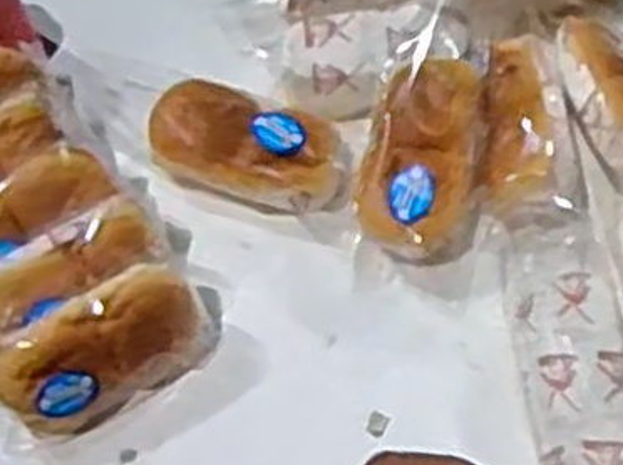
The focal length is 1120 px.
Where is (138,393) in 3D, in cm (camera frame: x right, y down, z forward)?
(-11.3, 10.6, 73.3)

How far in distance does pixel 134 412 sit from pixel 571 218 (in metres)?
0.320

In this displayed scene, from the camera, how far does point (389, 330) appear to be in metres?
0.743

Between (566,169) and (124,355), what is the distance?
320mm

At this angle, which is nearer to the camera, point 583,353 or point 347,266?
point 583,353

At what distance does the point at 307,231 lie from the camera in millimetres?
789

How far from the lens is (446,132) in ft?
2.510

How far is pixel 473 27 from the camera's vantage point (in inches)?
32.35

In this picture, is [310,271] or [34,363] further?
[310,271]

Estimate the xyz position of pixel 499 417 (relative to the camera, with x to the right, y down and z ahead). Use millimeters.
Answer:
(123, 120, 718)

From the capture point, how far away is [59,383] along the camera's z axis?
0.689m

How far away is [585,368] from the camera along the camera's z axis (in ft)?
2.234

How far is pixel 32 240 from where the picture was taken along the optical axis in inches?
28.81

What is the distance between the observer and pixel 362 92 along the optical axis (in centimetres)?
81.1

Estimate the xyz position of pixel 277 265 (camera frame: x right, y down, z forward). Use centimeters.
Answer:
(-2.4, 2.3, 77.8)

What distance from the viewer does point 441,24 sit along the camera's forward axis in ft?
2.704

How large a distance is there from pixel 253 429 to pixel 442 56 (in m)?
0.305

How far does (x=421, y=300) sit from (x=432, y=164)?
0.303 feet

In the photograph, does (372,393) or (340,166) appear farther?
(340,166)

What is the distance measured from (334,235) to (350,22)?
0.537 feet

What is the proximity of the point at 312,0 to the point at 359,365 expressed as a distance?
289 millimetres
